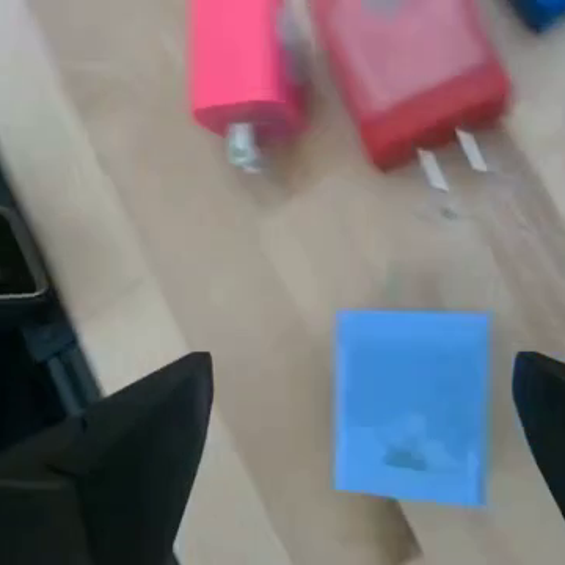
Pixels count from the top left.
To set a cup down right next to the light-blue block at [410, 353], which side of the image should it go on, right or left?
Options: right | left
right

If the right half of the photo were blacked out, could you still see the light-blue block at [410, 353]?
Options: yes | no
no

